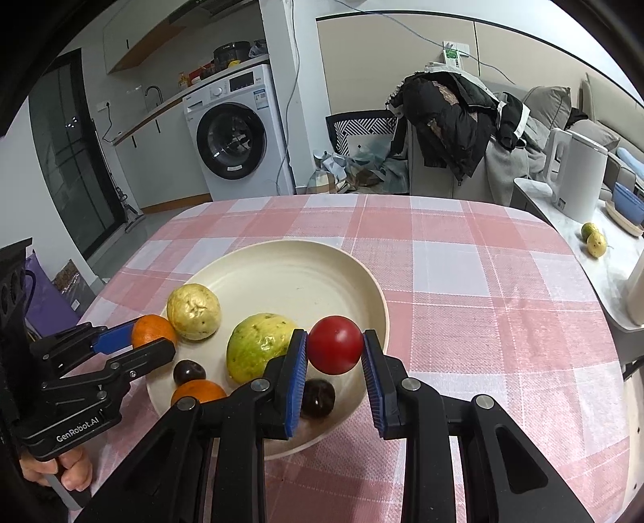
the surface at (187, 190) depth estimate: 1732 mm
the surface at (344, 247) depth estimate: 270 mm
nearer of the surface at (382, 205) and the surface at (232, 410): the surface at (232, 410)
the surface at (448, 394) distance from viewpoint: 140 mm
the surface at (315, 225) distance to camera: 314 mm
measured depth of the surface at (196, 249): 326 mm
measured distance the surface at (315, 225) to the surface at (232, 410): 274 mm
